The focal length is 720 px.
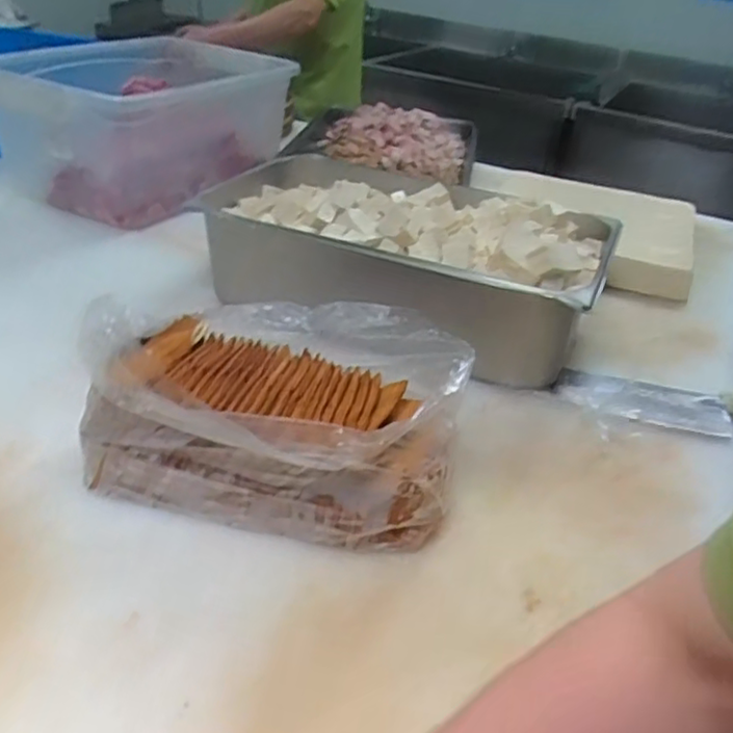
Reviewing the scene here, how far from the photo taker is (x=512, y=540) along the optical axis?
2.135 feet

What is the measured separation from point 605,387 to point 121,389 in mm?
558

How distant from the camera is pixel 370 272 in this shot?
82.1cm

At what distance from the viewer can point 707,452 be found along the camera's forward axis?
30.16 inches

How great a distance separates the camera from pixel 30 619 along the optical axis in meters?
0.539

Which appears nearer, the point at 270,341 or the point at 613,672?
the point at 613,672

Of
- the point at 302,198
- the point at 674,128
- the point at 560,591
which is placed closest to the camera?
the point at 560,591

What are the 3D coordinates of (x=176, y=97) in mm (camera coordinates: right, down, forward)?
(-320, -454, 1202)

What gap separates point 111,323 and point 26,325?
43.3cm

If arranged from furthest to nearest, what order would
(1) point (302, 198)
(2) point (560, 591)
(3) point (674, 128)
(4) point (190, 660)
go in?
(3) point (674, 128) > (1) point (302, 198) > (2) point (560, 591) > (4) point (190, 660)

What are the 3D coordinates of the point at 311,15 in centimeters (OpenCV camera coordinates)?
(-12.5, -79.6, 160.8)

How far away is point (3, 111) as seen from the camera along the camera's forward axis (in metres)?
1.133

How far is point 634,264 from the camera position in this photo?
3.520 ft

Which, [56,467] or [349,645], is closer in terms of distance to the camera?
[349,645]

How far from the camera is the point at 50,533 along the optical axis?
60.2cm

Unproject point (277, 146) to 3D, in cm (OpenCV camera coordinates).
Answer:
(-18.1, -44.6, 144.2)

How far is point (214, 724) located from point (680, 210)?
1.192 meters

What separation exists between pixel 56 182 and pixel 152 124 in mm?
227

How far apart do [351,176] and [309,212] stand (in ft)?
0.396

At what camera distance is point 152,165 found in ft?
3.643

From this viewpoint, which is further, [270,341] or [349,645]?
[270,341]

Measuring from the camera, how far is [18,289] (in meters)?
0.979

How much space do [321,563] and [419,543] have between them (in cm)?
8.6
